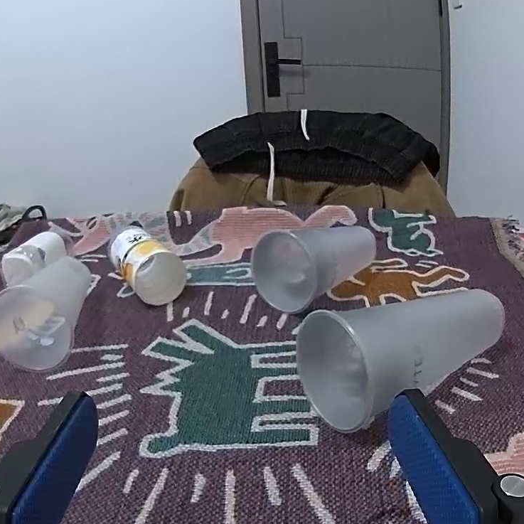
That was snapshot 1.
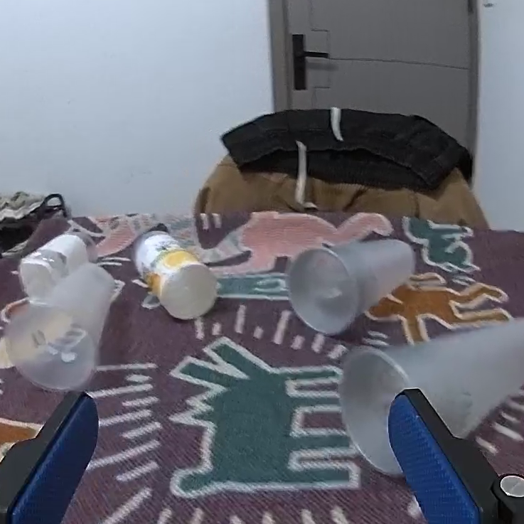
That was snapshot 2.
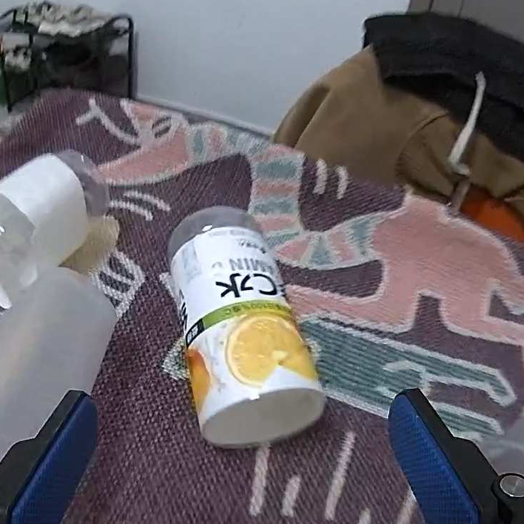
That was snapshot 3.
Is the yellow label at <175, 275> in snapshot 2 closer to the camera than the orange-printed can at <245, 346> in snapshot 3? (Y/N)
N
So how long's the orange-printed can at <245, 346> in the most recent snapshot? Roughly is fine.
5 inches
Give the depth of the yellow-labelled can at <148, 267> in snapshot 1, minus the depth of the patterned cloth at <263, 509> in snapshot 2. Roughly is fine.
8 inches
